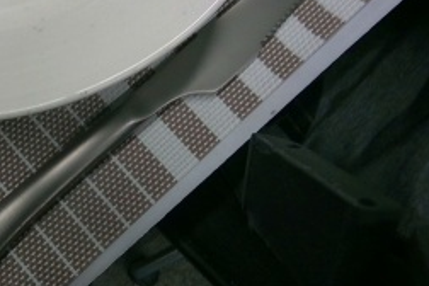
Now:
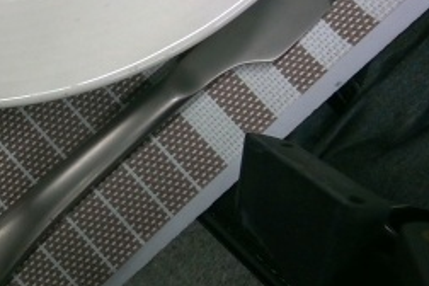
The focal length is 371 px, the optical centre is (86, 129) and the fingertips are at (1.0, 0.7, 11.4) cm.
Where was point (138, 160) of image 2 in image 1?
[99, 175]
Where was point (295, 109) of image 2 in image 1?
[236, 133]
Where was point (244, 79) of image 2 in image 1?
[191, 106]
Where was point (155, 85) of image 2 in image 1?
[114, 111]
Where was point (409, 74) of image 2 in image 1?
[353, 108]
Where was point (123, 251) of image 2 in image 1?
[84, 257]
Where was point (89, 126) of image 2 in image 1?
[57, 145]
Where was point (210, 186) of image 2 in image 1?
[163, 199]
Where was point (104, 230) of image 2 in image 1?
[68, 238]
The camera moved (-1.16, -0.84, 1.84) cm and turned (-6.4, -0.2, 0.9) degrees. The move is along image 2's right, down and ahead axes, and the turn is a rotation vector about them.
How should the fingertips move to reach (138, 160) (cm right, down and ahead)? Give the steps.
In image 1: (99, 175)
Lens distortion: small
Corrected for the turn = (99, 175) rotated by (6.4, 0.2, -0.9) degrees = (101, 133)
Shift in x = 101 - 138 = -37 px
Pixels from centre = 101 - 86 = 15 px
Depth = (focal length * move right - pixels from centre * move ahead) / shift = (371 * (-1.16) - 15 * 1.84) / (-37) = (-430.36 - 27.6) / (-37) = -457.96 / (-37) = 12.4 cm
Right of the camera = (x - centre x) * depth / focal length = (138 - 86) * 12.4 / 371 = 1.7 cm
Down from the camera = (y - centre y) * depth / focal length = (160 - 129) * 12.4 / 371 = 1.0 cm
Offset = (right, down, depth) - fingertips = (1.7, 1.0, 12.4) - (1.0, 0.7, 11.4) = (0.7, 0.3, 1.0) cm
Would the fingertips close on that exact spot? maybe
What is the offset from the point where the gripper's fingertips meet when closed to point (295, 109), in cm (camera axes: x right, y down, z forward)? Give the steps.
In image 1: (236, 133)
Lens distortion: small
Corrected for the turn = (236, 133) rotated by (6.4, 0.2, -0.9) degrees = (238, 89)
Shift in x = 238 - 295 = -57 px
Pixels from centre = 238 - 86 = 152 px
Depth = (focal length * move right - pixels from centre * move ahead) / shift = (371 * (-1.16) - 152 * 1.84) / (-57) = (-430.36 - 279.68) / (-57) = -710.04 / (-57) = 12.5 cm
Right of the camera = (x - centre x) * depth / focal length = (295 - 86) * 12.5 / 371 = 7.0 cm
Down from the camera = (y - centre y) * depth / focal length = (109 - 129) * 12.5 / 371 = -0.7 cm
Offset = (right, down, depth) - fingertips = (7.0, -0.7, 12.5) - (1.0, 0.7, 11.4) = (6.0, -1.4, 1.1) cm
Would the fingertips close on that exact spot? no
